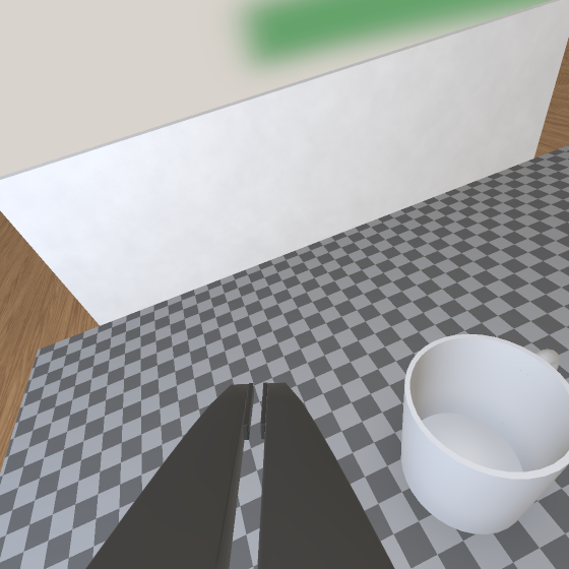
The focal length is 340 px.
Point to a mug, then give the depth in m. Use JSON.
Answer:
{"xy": [484, 426], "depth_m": 0.269}

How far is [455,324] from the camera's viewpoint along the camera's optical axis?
0.35m

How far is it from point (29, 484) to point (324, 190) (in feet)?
2.02

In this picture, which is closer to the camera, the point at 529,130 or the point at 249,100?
the point at 249,100

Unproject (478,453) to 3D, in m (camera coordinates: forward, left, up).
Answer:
(0.256, -0.147, -0.128)

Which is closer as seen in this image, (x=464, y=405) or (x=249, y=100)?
(x=464, y=405)

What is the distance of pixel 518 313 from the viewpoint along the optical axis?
1.127ft

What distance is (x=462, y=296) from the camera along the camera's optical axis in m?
0.38

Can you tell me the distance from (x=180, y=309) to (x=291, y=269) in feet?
0.53

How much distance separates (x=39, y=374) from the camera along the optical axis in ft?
1.38

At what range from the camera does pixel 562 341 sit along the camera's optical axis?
312mm

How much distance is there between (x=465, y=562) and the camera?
0.22 metres

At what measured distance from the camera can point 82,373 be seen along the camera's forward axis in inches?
16.05

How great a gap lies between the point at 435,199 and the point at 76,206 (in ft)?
1.88

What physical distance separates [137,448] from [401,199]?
2.274 ft

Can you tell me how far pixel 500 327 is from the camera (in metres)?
0.34

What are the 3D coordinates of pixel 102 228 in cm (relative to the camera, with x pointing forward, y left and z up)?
(58.1, 31.5, 9.7)
